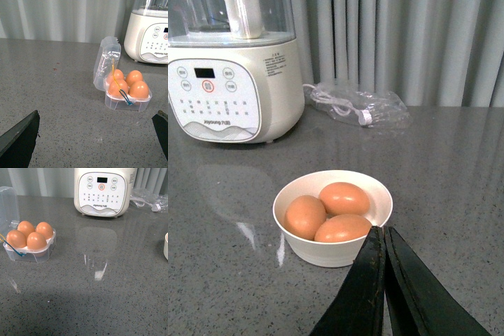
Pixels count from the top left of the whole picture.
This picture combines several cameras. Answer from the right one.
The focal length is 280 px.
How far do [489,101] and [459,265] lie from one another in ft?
1.85

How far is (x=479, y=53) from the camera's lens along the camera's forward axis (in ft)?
2.10

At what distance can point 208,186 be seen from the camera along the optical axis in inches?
16.01

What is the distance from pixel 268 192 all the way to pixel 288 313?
18.7 cm

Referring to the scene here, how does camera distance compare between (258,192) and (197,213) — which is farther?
(258,192)

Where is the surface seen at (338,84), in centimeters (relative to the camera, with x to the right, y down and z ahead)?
(0.6, -19.7, 66.5)

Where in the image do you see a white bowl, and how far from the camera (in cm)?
[332, 251], 24.1 cm

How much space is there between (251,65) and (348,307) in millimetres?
424

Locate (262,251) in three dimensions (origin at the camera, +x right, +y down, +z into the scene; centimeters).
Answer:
(-7.5, 8.7, 29.2)

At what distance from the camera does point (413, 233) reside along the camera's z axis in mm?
303

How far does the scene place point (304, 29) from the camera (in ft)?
2.06

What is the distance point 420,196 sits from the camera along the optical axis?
364 mm

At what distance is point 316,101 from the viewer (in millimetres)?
683

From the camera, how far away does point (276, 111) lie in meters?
0.48

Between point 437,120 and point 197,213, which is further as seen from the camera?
point 437,120

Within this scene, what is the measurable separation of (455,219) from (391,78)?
447 millimetres

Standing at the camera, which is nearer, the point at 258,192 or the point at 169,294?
the point at 169,294

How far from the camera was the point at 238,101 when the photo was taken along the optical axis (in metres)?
0.44
